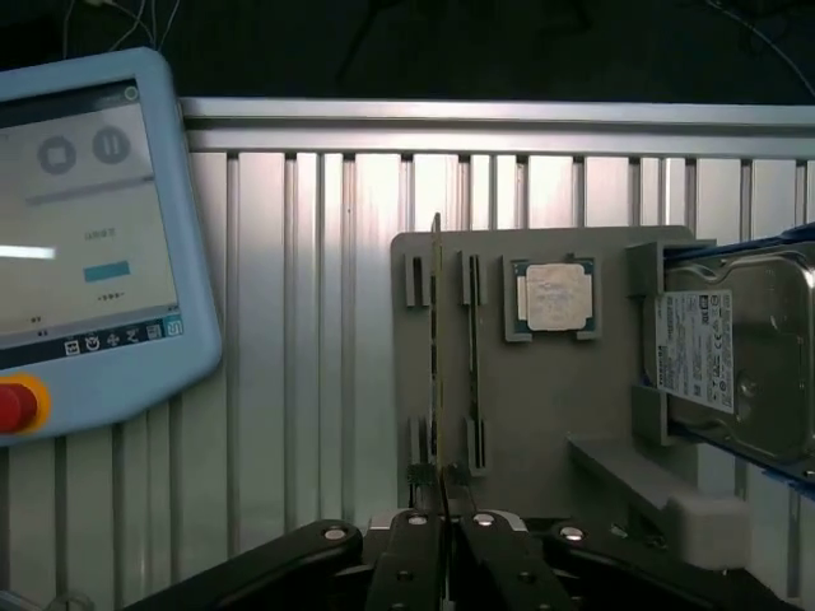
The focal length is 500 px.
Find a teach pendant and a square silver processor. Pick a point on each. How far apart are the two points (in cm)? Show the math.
Teach pendant: at (78, 242), depth ≈ 31.1 cm
Square silver processor: at (557, 297), depth ≈ 32.6 cm
Offset in the image plane ≈ 30.5 cm
Depth offset = 32.6 - 31.1 = 1.5 cm
Total distance = √(offset in the image plane² + depth offset²) = √(30.5² + 1.5²) = 30.5 cm
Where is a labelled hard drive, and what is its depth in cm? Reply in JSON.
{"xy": [732, 357], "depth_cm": 24.5}
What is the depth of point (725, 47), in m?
1.182
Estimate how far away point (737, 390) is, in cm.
24.2
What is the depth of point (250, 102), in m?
0.342
